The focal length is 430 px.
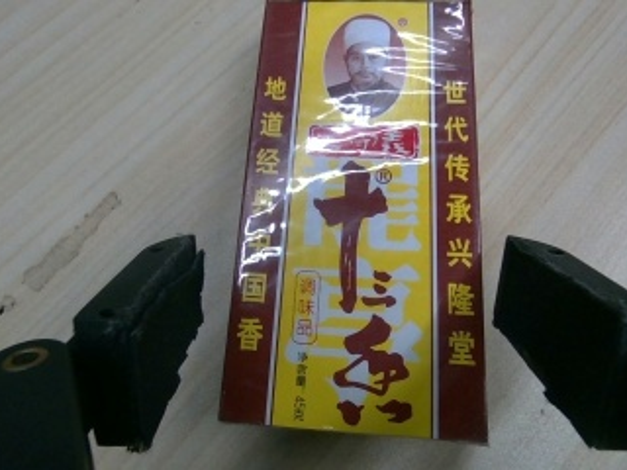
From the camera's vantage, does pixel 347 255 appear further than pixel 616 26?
No

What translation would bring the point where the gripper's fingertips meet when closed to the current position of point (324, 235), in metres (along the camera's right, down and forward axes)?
(-0.007, -0.007, -0.010)

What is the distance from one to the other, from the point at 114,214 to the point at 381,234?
0.292ft

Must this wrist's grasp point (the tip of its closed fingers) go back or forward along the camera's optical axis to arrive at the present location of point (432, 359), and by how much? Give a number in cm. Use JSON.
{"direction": "back", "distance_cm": 1.9}

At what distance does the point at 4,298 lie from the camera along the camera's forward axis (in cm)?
13.4

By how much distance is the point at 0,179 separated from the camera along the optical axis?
0.476 ft

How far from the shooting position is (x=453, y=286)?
0.323ft

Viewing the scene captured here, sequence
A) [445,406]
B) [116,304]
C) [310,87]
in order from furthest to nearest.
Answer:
[310,87]
[445,406]
[116,304]

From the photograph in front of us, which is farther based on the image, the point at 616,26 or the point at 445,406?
the point at 616,26

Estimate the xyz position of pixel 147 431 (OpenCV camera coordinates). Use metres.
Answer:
(-0.028, 0.033, 0.071)

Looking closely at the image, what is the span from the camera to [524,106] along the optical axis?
136mm

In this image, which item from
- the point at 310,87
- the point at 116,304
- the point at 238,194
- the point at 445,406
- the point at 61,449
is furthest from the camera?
the point at 238,194

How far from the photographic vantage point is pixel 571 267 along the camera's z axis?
0.079 m

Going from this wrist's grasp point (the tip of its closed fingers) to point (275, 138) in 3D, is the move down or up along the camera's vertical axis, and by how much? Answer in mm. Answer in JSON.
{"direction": "up", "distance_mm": 33}

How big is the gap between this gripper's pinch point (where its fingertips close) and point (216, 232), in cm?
4.5

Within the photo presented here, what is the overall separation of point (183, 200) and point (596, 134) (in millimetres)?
132

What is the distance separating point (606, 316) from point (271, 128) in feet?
0.274

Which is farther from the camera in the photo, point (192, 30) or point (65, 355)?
point (192, 30)

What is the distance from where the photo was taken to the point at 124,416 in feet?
0.223

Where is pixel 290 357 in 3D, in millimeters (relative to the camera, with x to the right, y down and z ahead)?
(-5, 28, 96)

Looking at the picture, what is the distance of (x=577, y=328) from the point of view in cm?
7.3

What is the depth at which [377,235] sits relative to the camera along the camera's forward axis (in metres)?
0.103

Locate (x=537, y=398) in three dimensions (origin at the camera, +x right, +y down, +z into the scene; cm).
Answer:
(6.0, 4.4, 11.4)

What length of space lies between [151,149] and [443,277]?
0.103 meters

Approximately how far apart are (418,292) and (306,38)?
77 mm

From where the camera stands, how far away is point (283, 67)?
11.7 centimetres

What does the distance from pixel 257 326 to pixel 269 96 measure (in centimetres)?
6.1
